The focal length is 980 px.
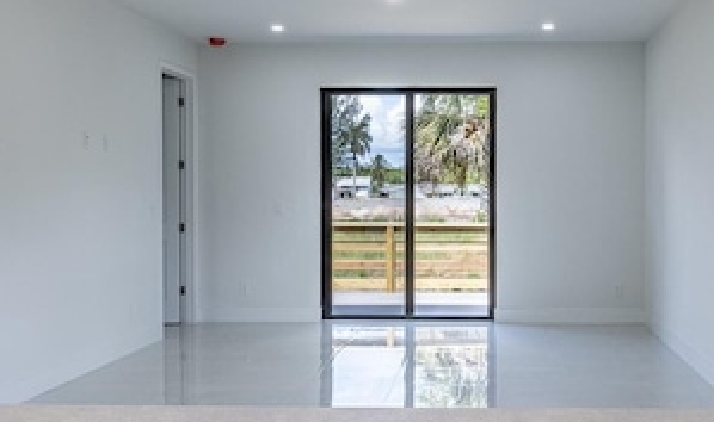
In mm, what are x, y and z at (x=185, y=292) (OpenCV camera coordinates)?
(-1640, 795, 9640)

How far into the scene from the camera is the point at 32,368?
6.37m

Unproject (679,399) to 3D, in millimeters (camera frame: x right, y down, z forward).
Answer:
(1915, 1120, 5582)

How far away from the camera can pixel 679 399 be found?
5.58 m

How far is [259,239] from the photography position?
9658mm

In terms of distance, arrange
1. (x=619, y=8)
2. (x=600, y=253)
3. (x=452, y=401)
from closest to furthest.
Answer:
(x=452, y=401) < (x=619, y=8) < (x=600, y=253)

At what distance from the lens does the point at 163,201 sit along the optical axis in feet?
31.2

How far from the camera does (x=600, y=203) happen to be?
9211mm

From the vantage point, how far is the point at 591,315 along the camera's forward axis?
9238 mm

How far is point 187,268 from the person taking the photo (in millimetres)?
9613

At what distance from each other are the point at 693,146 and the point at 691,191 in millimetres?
339

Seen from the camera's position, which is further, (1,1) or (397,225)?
(397,225)

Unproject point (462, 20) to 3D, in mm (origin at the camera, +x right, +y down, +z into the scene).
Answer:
(882, -1578, 8177)

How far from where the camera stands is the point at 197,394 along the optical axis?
6.06 metres

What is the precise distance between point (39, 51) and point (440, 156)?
13.5ft

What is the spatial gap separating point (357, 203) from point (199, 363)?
114 inches

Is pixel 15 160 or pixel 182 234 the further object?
pixel 182 234

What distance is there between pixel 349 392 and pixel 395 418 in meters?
4.62

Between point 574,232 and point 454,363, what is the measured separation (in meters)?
2.81

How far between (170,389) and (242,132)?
388 centimetres

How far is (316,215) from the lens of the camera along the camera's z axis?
9563 millimetres

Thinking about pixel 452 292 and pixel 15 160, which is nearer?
pixel 15 160

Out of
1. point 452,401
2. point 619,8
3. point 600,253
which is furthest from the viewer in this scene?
point 600,253
